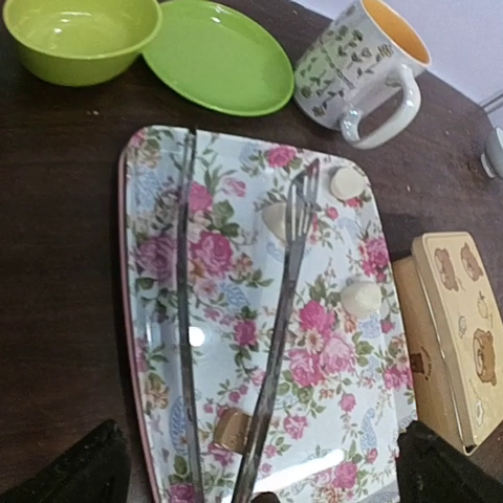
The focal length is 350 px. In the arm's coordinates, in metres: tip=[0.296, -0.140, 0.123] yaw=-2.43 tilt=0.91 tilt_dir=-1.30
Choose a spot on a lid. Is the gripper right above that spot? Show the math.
Lid: at (458, 292)
Where the gripper would land: (168, 415)
Error right in the image ≈ 0.233 m
Error up in the image ≈ 0.091 m
Image right, in the arm's axes = (cos(yaw), sin(yaw)) = (cos(-2.43), sin(-2.43)) = (-0.757, -0.653)
Image up, in the arm's axes = (-sin(yaw), cos(yaw)) = (0.653, -0.757)
Move = error right * image right + error up * image up = 0.233 * (-0.757, -0.653) + 0.091 * (0.653, -0.757) = (-0.117, -0.221) m
New position = tip + move = (0.296, -0.140) + (-0.117, -0.221) = (0.179, -0.361) m
Length of the move = sqrt((-0.117)^2 + (-0.221)^2) = 0.250 m
Lined up (within 0.02 m)? 0.250 >= 0.02, so no
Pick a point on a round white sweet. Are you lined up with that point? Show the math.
Round white sweet: at (361, 298)
Where the gripper would land: (168, 415)
Error right in the image ≈ 0.136 m
Error up in the image ≈ 0.084 m
Image right, in the arm's axes = (cos(yaw), sin(yaw)) = (cos(-2.43), sin(-2.43)) = (-0.757, -0.653)
Image up, in the arm's axes = (-sin(yaw), cos(yaw)) = (0.653, -0.757)
Move = error right * image right + error up * image up = 0.136 * (-0.757, -0.653) + 0.084 * (0.653, -0.757) = (-0.048, -0.152) m
New position = tip + move = (0.296, -0.140) + (-0.048, -0.152) = (0.248, -0.292) m
Length of the move = sqrt((-0.048)^2 + (-0.152)^2) = 0.159 m
Lined up (within 0.02 m)? 0.159 >= 0.02, so no
